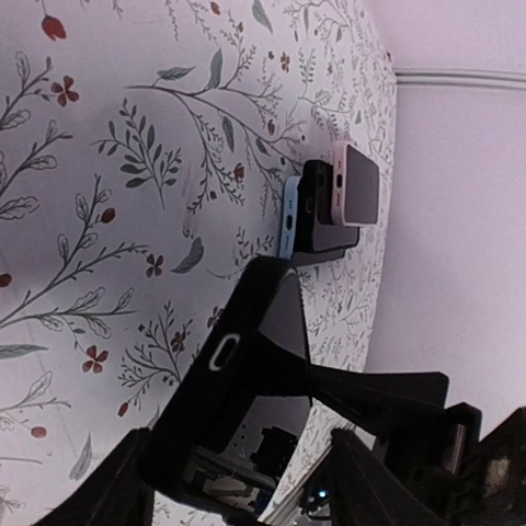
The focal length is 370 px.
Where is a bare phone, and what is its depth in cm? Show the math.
Location: (356, 174)
Endpoints: (353, 225), (357, 150)
Size in pixels = √((357 − 353)² + (225 − 150)²) = 75 px
Actual size ≈ 7.1 cm
Distance from the camera = focal length × actual size ÷ size in pixels = 370 × 7.1 ÷ 75 = 35.0 cm
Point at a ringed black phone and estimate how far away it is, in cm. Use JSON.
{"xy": [225, 435], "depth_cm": 9.0}
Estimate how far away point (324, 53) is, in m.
0.330
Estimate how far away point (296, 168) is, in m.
0.304
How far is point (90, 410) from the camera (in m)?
0.155
